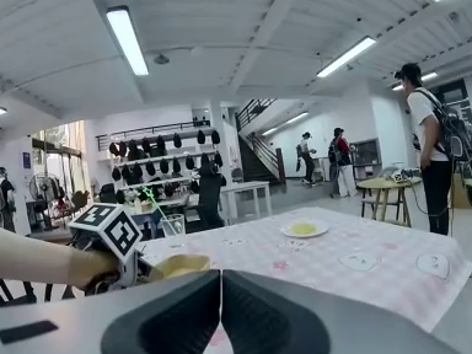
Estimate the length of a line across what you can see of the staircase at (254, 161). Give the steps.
Real size ≈ 87.7 cm
Edge pixels: (242, 163), (272, 159)
Size in pixels = √((272 - 242)² + (163 - 159)²) = 30 px
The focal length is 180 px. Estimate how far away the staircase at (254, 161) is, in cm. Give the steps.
Depth = focal length × real size / size in pixels = 180 × 87.7 / 30 = 526.2 cm
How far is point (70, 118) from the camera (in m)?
3.422
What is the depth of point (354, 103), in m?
3.987
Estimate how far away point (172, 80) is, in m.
3.405
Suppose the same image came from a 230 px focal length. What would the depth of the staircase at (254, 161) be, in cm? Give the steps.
Depth = focal length × real size / size in pixels = 230 × 87.7 / 30 = 672.4 cm
